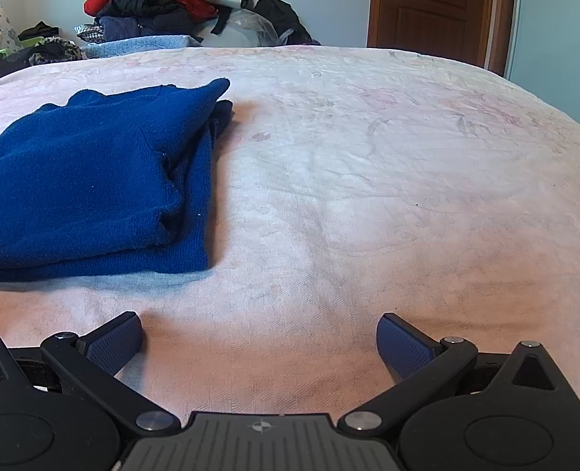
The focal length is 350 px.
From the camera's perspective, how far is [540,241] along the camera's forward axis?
0.645 feet

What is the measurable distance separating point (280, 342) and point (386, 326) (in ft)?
0.143

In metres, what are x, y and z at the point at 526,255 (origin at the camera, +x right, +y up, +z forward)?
(0.148, -0.012, 0.185)

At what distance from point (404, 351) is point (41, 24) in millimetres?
2920

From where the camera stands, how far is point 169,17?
135.0cm

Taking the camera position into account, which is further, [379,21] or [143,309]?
[379,21]

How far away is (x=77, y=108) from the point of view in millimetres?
267

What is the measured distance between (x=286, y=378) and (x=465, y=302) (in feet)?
0.312

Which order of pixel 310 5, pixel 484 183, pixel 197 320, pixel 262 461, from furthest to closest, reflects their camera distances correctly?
1. pixel 310 5
2. pixel 484 183
3. pixel 197 320
4. pixel 262 461

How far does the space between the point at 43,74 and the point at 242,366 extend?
71.9cm

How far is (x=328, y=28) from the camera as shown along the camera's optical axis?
1923mm

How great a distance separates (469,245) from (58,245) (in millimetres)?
221

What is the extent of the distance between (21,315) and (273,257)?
0.434 ft

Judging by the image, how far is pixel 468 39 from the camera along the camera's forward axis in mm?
1872

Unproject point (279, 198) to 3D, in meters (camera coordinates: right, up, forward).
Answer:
(-0.006, 0.023, 0.219)

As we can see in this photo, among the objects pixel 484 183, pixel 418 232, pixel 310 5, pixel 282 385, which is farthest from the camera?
pixel 310 5

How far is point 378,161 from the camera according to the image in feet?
0.875

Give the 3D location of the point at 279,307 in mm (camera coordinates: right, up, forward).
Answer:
(-5, -31, 153)

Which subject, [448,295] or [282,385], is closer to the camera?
[282,385]

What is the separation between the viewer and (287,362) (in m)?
0.133

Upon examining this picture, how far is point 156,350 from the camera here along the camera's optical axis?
132 millimetres

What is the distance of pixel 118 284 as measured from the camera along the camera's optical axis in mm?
155

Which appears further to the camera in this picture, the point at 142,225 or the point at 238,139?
the point at 238,139
